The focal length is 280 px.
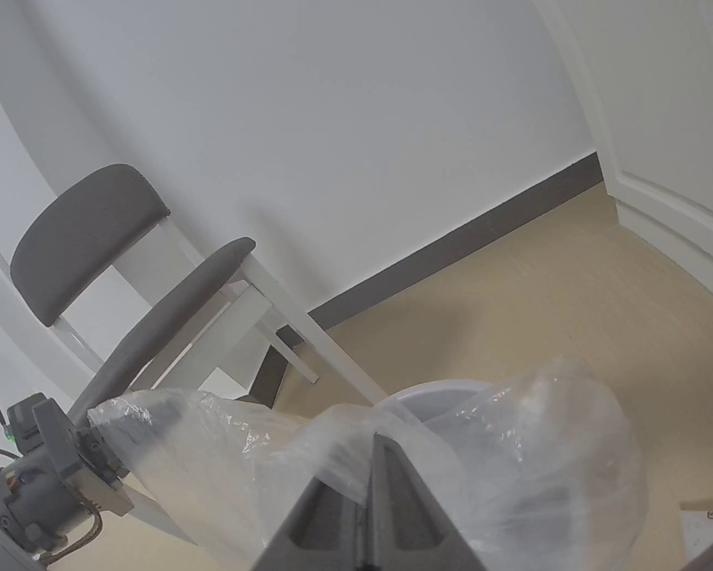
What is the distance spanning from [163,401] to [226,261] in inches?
7.36

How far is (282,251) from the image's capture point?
854 mm

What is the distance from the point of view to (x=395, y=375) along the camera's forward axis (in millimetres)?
622

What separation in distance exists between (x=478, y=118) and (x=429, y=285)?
0.470m

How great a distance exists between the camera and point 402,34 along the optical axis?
20.48 inches

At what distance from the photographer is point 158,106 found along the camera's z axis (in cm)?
63.1

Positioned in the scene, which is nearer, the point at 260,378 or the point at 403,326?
the point at 403,326

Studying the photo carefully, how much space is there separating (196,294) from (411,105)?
0.628 m

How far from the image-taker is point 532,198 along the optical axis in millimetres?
689

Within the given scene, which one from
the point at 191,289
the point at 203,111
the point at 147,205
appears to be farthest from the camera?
the point at 203,111

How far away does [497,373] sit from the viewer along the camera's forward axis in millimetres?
464

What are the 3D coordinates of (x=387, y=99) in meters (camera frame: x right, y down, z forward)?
(0.072, -0.448, 0.607)

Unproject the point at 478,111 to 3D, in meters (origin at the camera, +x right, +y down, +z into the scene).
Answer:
(0.297, -0.428, 0.598)

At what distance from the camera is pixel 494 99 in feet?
1.887

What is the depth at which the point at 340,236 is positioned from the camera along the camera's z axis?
0.813 meters

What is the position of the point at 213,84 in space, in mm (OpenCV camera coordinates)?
(-377, -526, 604)

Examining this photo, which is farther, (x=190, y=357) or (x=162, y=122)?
(x=162, y=122)

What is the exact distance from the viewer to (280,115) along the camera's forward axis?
645mm

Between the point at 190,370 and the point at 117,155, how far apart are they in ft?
2.887

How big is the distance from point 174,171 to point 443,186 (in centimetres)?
78.4

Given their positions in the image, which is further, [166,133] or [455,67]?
[166,133]

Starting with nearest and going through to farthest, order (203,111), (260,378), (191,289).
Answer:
(191,289) < (203,111) < (260,378)

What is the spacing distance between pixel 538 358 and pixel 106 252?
0.870m
